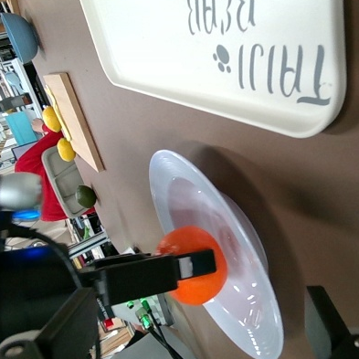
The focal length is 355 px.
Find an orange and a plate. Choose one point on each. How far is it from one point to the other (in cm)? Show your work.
Orange: pixel (202, 288), depth ≈ 32.8 cm
Plate: pixel (246, 293), depth ≈ 35.0 cm
Gap across the image ≈ 4.4 cm
Depth gap = 35.0 - 32.8 = 2.2 cm
Total distance = √(gap across the image² + depth gap²) = √(4.4² + 2.2²) = 4.9 cm
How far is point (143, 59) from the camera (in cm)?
36.3
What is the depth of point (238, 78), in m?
0.24
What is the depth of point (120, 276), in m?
0.28
